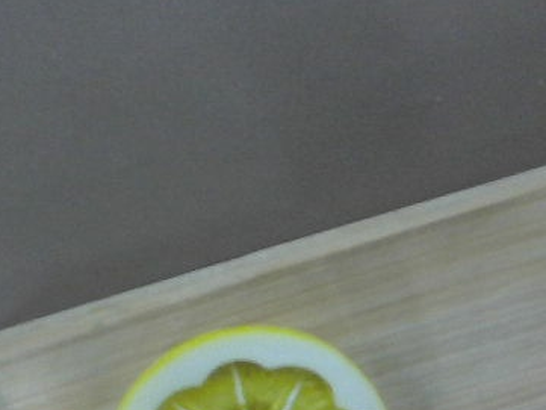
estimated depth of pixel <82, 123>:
16.1 cm.
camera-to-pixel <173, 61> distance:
16.1 cm.
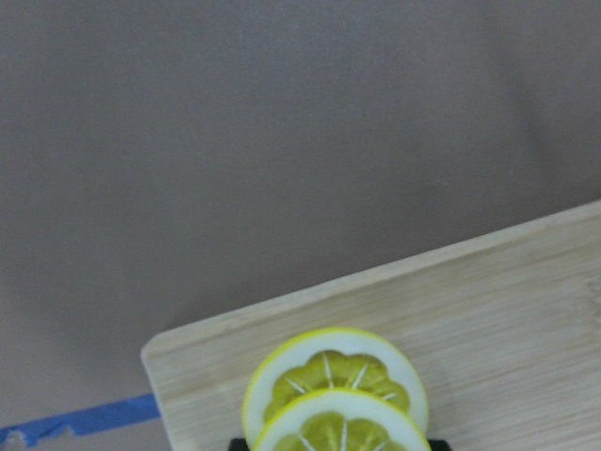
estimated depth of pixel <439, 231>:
16.1 cm.
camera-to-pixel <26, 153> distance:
15.9 cm.
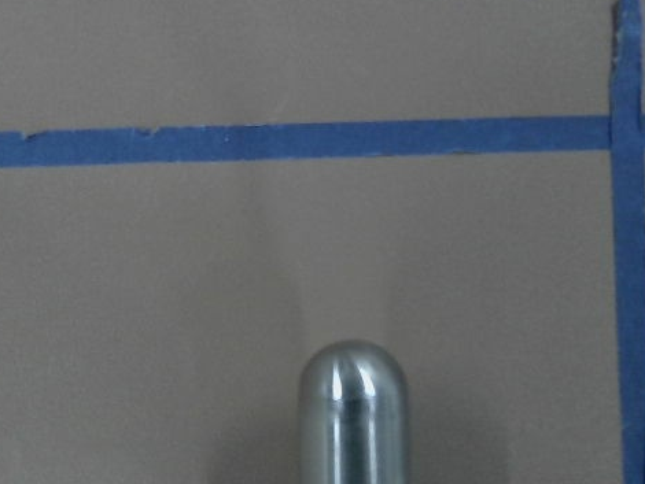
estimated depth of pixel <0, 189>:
17.3 cm.
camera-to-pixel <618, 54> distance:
18.1 cm.
